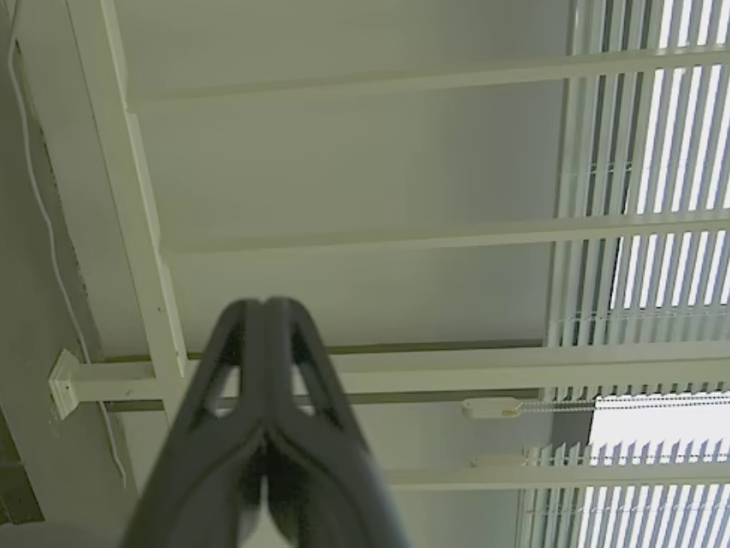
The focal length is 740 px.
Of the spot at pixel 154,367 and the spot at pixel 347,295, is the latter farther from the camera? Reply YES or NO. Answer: YES
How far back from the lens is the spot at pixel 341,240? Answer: 86.0 centimetres
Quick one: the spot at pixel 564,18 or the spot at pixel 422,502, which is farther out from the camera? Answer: the spot at pixel 422,502
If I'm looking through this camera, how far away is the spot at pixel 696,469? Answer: 113.0 centimetres
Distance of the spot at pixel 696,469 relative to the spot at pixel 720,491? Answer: 7.2 centimetres
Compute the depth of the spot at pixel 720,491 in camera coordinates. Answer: 116.4 centimetres
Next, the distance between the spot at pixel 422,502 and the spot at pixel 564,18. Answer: 74.1 centimetres
